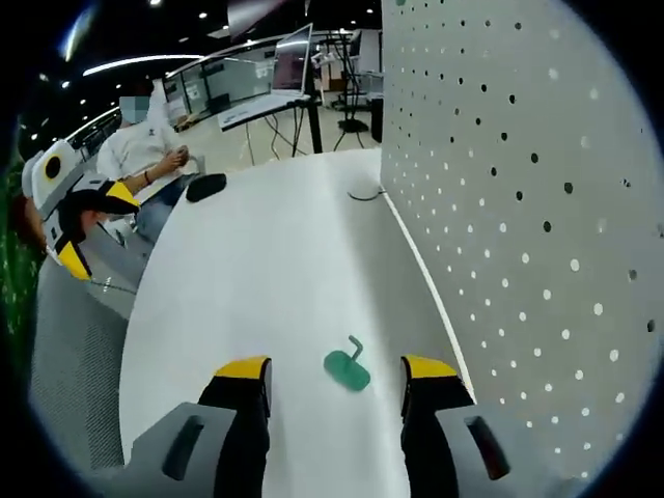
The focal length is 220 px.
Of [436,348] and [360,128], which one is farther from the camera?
[360,128]

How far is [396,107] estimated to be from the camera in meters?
0.213

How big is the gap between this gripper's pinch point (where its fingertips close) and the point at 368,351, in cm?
7.2

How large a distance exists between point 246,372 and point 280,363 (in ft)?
0.360

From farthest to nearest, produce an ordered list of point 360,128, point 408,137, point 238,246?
point 360,128 > point 238,246 > point 408,137

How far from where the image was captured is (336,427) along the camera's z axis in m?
0.144

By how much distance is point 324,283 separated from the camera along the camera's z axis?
0.241 metres

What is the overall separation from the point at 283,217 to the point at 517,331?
314mm

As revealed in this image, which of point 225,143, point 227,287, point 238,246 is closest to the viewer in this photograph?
point 227,287

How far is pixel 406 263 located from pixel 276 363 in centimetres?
18.1

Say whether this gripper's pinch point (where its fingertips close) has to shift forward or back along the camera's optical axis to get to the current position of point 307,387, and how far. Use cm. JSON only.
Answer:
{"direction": "forward", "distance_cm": 4.2}

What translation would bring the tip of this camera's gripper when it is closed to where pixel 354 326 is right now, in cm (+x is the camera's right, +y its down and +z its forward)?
(0.7, 1.3, 7.9)

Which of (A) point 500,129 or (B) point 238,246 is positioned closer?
(A) point 500,129

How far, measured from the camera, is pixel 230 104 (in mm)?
4449

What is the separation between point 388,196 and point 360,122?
10.423 feet

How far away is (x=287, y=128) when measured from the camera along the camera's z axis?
302.0 cm

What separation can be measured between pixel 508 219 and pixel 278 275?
23.3 centimetres

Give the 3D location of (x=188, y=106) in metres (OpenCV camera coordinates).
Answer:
(-4.286, -4.383, 4.148)

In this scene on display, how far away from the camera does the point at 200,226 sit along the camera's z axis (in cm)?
32.5

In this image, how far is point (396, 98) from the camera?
0.668 ft

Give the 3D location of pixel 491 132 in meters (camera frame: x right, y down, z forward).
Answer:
(0.097, -0.078, 0.094)

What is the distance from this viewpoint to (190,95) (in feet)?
13.030

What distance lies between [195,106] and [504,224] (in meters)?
7.379

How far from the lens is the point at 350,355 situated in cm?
18.8

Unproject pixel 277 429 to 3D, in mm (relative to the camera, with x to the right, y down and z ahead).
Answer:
(-51, 151, 143)

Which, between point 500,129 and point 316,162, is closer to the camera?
point 500,129

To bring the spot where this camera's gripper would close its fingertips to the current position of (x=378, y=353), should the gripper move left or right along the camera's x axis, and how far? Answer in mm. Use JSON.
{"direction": "right", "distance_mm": 28}
